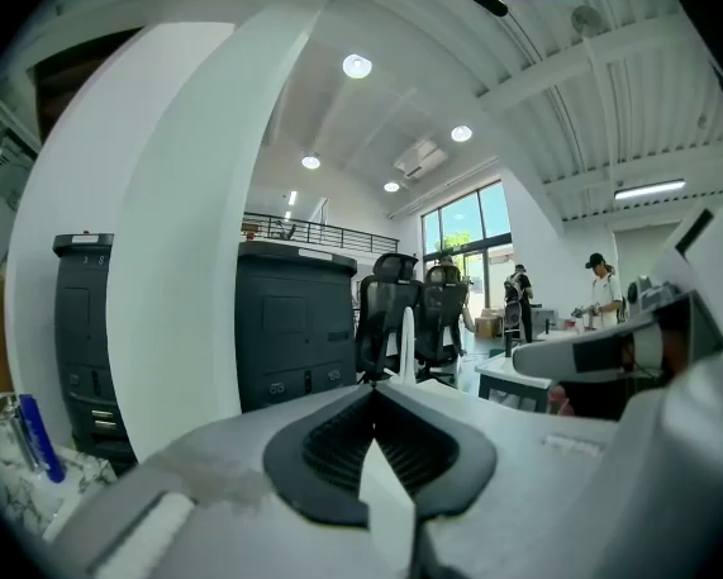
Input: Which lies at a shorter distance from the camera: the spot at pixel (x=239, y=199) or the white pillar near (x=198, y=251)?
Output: the white pillar near (x=198, y=251)
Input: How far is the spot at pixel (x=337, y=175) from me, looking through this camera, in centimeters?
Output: around 594.5 centimeters
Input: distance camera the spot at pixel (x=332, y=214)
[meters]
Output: around 6.172 meters
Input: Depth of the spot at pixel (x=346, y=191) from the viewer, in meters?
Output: around 6.219 meters
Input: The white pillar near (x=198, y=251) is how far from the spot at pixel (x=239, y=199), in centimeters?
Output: around 20.6 centimeters
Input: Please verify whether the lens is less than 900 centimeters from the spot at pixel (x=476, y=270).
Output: yep
